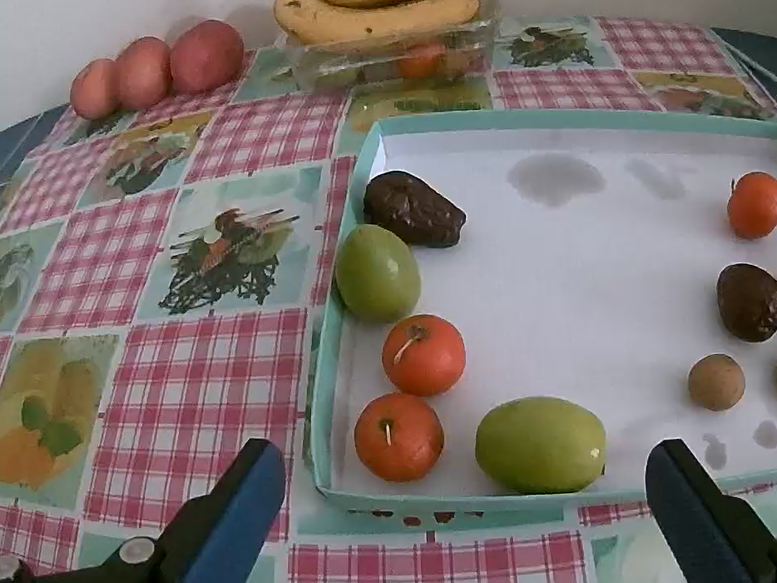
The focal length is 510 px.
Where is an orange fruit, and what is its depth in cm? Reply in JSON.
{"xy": [424, 350], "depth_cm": 20.8}
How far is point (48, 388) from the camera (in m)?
0.24
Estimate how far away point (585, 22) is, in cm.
46.5
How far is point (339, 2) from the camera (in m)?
0.37
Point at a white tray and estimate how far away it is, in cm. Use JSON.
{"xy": [586, 301], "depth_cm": 25.2}
